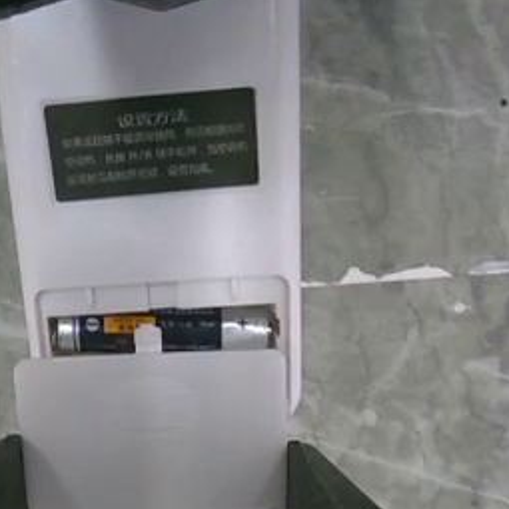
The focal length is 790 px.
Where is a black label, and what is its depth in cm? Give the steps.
Pixel: (164, 142)
Edges: (50, 154), (257, 135)
Apparent span = √((257 - 50)² + (154 - 135)²) = 208 px
Real span ≈ 3.7 cm
Distance from the camera = focal length · real span / apparent span = 790 · 3.7 / 208 = 14.1 cm
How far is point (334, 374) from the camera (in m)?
0.18
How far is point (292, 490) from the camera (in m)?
0.14
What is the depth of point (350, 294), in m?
0.17
